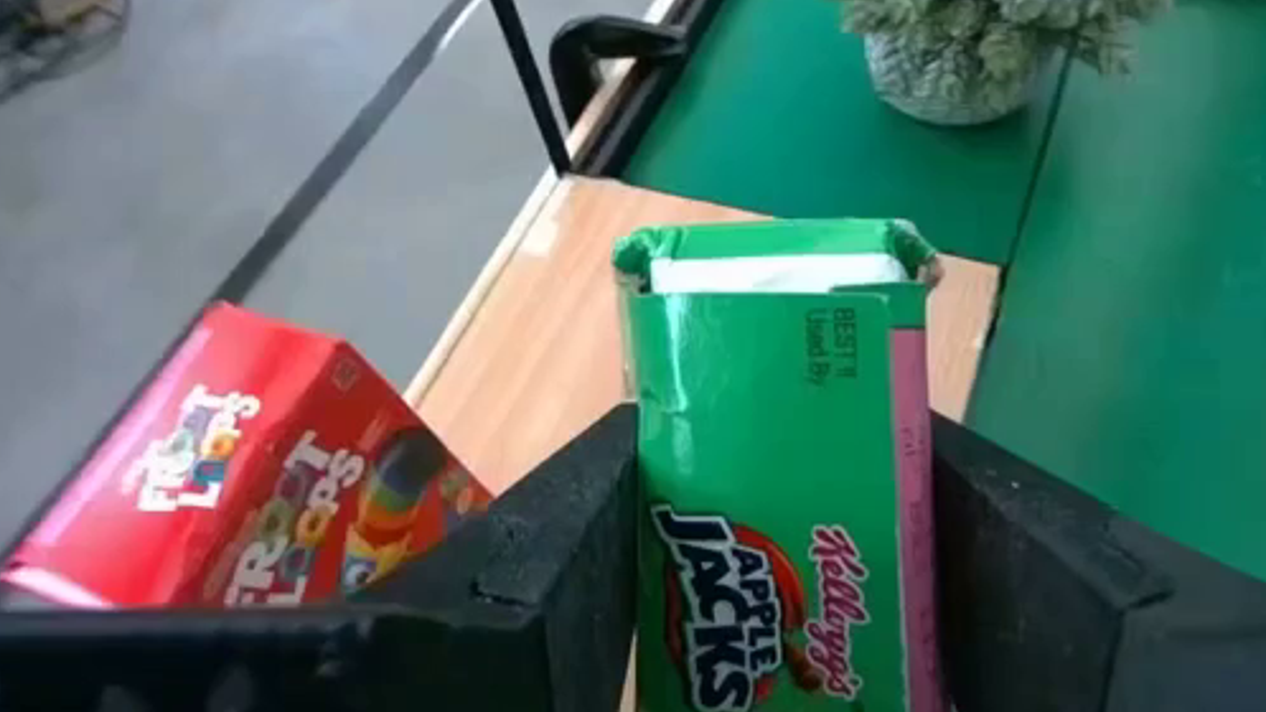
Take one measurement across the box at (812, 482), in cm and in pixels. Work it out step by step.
Physical size ≈ 2.9 cm
Edge pixels: (641, 487), (929, 480)
Apparent size = √((929 − 641)² + (487 − 480)²) = 288 px
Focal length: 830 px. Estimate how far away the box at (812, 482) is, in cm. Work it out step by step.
Distance = focal length × physical size ÷ apparent size = 830 × 2.9 ÷ 288 = 8.4 cm
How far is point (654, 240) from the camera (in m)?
0.089
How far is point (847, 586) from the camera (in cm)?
8.0
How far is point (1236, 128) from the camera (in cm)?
39.8
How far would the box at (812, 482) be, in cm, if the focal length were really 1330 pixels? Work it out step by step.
Distance = focal length × physical size ÷ apparent size = 1330 × 2.9 ÷ 288 = 13.4 cm
